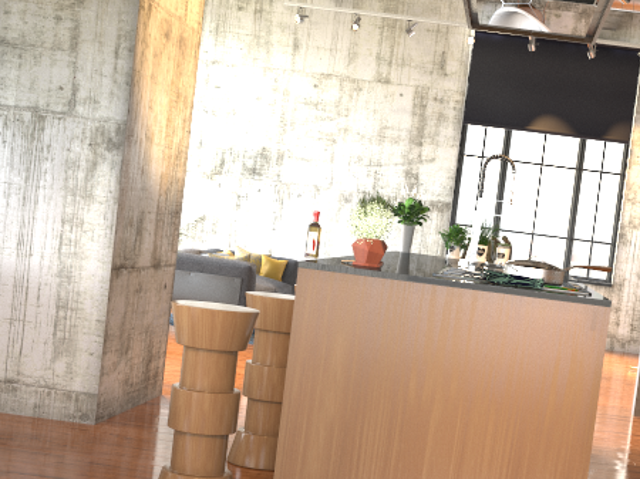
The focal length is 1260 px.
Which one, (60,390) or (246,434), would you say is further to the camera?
(60,390)

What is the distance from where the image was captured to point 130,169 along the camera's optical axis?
8022 mm

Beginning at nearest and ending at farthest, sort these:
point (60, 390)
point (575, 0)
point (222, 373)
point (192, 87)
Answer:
point (575, 0) < point (222, 373) < point (60, 390) < point (192, 87)

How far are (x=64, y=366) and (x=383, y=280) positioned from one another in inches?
138

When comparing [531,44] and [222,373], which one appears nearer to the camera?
[222,373]

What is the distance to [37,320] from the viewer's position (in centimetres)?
794

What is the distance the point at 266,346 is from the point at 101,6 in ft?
7.72

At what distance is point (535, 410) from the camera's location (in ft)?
16.1

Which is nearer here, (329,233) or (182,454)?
(182,454)

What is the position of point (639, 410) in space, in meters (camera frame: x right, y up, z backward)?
(2.89, -1.54, -11.16)

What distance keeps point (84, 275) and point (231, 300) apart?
20.1ft

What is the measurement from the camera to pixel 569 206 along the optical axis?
18.5 m

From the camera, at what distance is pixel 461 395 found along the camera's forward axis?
4.94 metres

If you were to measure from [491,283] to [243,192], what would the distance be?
14158 millimetres

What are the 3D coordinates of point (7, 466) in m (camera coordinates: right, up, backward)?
(-1.56, -1.15, -6.49)

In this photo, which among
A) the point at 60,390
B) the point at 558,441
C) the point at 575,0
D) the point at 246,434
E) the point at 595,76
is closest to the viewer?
the point at 558,441

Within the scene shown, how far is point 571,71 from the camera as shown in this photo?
1840cm

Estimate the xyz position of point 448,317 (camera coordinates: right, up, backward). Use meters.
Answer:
(0.51, -0.31, -4.95)

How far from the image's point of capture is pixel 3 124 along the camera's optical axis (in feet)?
26.1

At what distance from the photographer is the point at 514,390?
4.91 m

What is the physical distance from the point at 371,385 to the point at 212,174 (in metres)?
14.4

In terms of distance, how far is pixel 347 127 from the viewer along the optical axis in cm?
1891

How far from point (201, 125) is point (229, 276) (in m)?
5.66
